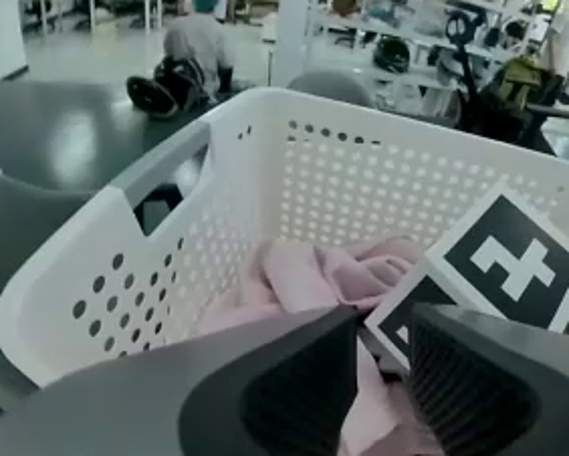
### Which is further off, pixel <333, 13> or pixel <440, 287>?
pixel <333, 13>

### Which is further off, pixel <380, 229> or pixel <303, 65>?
pixel <303, 65>

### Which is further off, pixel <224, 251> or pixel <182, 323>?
pixel <224, 251>

